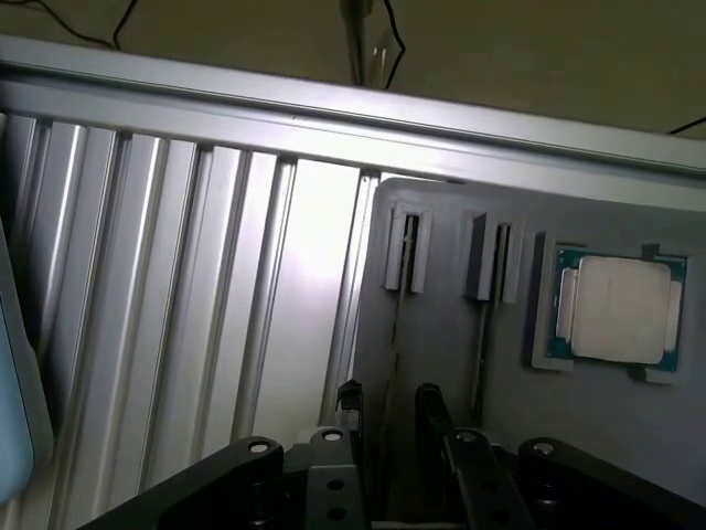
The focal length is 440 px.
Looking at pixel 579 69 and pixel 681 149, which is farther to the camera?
pixel 579 69

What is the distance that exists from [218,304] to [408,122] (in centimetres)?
12.1

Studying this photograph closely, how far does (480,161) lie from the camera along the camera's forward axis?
0.198 metres

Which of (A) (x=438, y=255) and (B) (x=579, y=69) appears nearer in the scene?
(A) (x=438, y=255)

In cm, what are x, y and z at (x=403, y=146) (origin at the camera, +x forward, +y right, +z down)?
(19.9, 2.3, -5.7)

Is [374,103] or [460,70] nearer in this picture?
[374,103]

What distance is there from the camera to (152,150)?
0.660 feet

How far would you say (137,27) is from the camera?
42.84 inches

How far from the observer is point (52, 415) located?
0.199 metres

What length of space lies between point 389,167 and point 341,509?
5.99 inches

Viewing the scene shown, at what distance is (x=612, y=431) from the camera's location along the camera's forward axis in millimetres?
186

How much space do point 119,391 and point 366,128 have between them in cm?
16.7

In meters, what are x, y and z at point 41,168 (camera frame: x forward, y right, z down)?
(0.204, -0.148, -0.048)

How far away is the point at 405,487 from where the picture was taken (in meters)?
0.187

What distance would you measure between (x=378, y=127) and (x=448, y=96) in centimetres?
96.6

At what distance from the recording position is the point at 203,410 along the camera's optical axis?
0.199m

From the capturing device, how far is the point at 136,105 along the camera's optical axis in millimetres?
202

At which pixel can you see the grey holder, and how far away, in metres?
(618, 442), 0.185 metres
